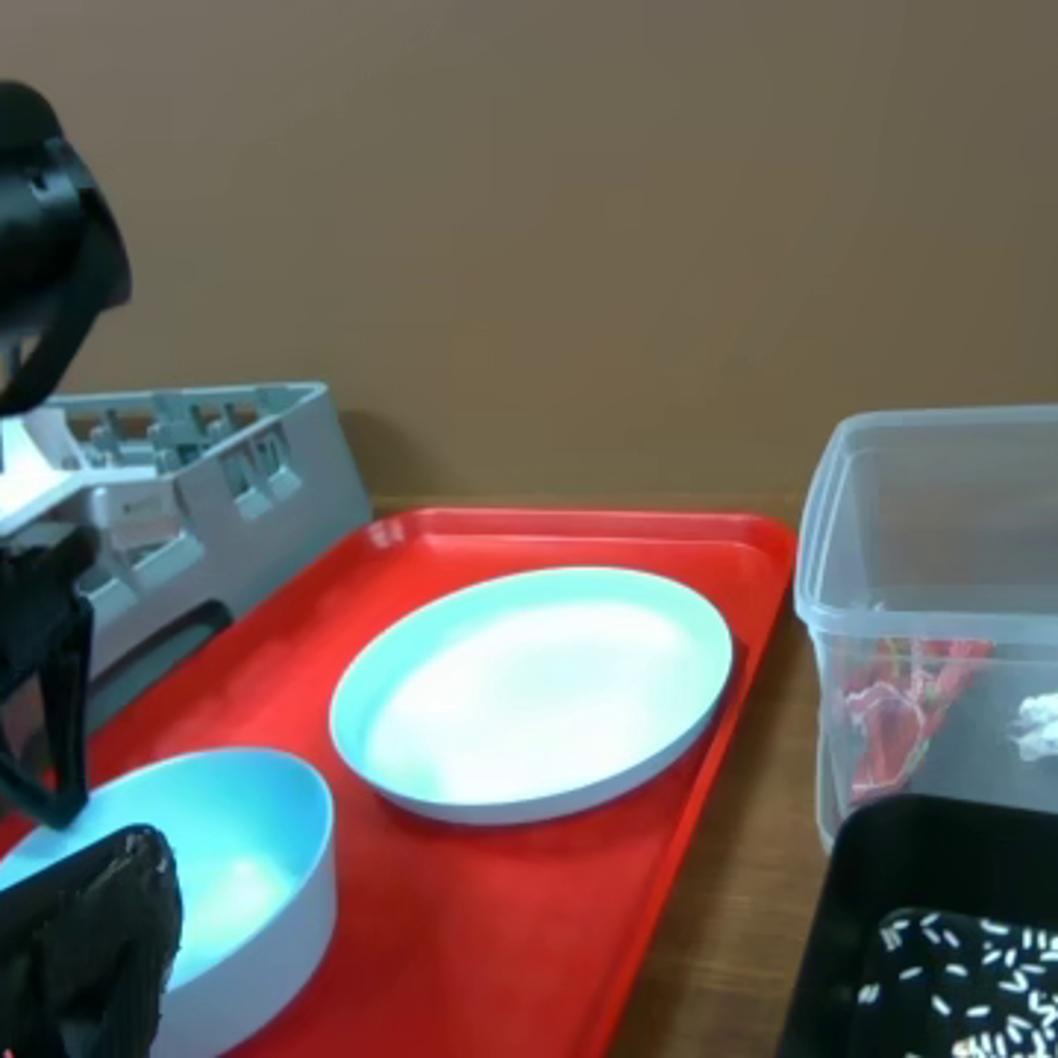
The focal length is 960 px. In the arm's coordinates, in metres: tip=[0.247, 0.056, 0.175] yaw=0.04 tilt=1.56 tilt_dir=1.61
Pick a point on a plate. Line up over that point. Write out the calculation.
Plate: at (530, 695)
Spot straight below the gripper: below the picture
Offset right in the picture ~ -0.077 m
Offset up in the picture ~ 0.305 m
Picture right, in the arm's axes = (cos(yaw), sin(yaw)) = (cos(0.04), sin(0.04)) = (0.999, 0.040)
Picture up, in the arm's axes = (-sin(yaw), cos(yaw)) = (-0.040, 0.999)
Move = offset right * picture right + offset up * picture up = -0.077 * (0.999, 0.040) + 0.305 * (-0.040, 0.999) = (-0.089, 0.302) m
Target = tip + move = (0.247, 0.056) + (-0.089, 0.302) = (0.158, 0.358) m
Distance to move = sqrt((-0.089)**2 + 0.302**2) = 0.315 m
Lined up before moving (within 0.02 m)? 0.315 >= 0.02, so no
